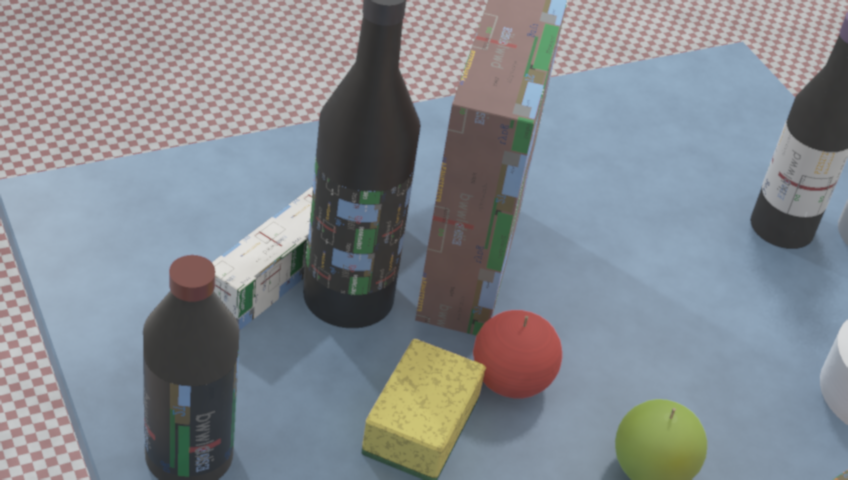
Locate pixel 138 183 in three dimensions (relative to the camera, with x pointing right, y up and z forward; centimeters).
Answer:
(-25.0, 4.9, 128.8)

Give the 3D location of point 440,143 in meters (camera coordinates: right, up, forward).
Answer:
(0.015, 0.090, 1.377)

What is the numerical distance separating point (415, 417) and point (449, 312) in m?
0.135

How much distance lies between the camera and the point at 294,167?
132.8 cm

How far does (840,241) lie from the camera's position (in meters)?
1.345

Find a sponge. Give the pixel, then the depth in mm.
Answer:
(422,410), 1088 mm

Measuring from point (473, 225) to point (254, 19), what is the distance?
1560mm

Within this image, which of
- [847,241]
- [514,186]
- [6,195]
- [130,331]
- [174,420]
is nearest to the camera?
[174,420]

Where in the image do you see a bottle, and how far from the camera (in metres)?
(362, 179), 1.083 metres

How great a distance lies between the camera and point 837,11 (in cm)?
284.7

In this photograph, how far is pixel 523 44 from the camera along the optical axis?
43.92 inches

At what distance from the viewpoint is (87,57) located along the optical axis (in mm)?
2466

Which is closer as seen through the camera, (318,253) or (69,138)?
(318,253)

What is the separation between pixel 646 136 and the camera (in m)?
1.422

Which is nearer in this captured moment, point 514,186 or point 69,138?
point 514,186

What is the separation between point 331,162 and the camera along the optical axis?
3.560 feet

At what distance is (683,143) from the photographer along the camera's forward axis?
4.663ft

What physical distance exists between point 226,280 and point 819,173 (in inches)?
20.31

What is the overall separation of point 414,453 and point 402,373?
0.217ft
